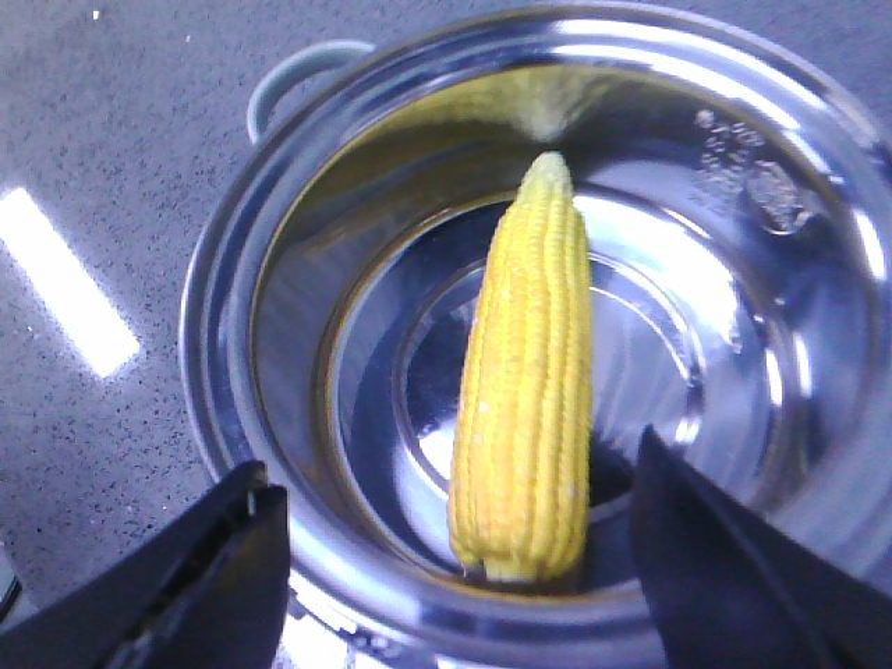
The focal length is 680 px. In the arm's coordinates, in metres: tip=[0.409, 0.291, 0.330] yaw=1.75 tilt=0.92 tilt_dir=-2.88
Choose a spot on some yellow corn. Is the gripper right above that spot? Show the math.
Yellow corn: at (531, 378)
Where the gripper would land: (494, 597)
Gap right in the picture ≈ 0.015 m
Gap up in the picture ≈ 0.071 m
Picture right, in the arm's axes = (cos(yaw), sin(yaw)) = (cos(1.75), sin(1.75)) = (-0.178, 0.984)
Picture up, in the arm's axes = (-sin(yaw), cos(yaw)) = (-0.984, -0.178)
Move = gap right × picture right + gap up × picture up = 0.015 × (-0.178, 0.984) + 0.071 × (-0.984, -0.178) = (-0.073, 0.002) m
Target = tip + move = (0.409, 0.291) + (-0.073, 0.002) = (0.336, 0.293) m
Length of the move = √((-0.073)² + 0.002²) = 0.073 m
Lined up (within 0.02 m)? 0.073 ≥ 0.02, so no
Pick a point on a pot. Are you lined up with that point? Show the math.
Pot: at (279, 209)
Where the gripper would land: (494, 597)
Gap right in the picture ≈ -0.074 m
Gap up in the picture ≈ 0.137 m
Picture right, in the arm's axes = (cos(yaw), sin(yaw)) = (cos(1.75), sin(1.75)) = (-0.178, 0.984)
Picture up, in the arm's axes = (-sin(yaw), cos(yaw)) = (-0.984, -0.178)
Move = gap right × picture right + gap up × picture up = -0.074 × (-0.178, 0.984) + 0.137 × (-0.984, -0.178) = (-0.122, -0.097) m
Target = tip + move = (0.409, 0.291) + (-0.122, -0.097) = (0.287, 0.194) m
Length of the move = √((-0.122)² + (-0.097)²) = 0.156 m
Lined up (within 0.02 m)? 0.156 ≥ 0.02, so no
